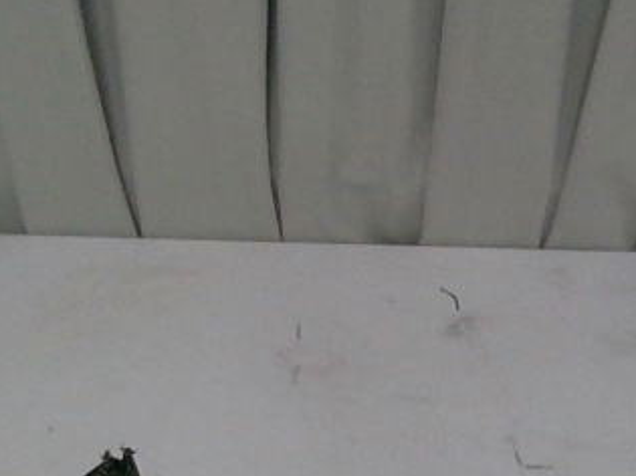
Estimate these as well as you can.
distance camera to point <634, 113>: 24.0in.
straight-line distance point <634, 113> to point <233, 368>: 14.1in.
point <471, 136> camera depth: 24.7in.
point <233, 368> camera depth: 21.6in.
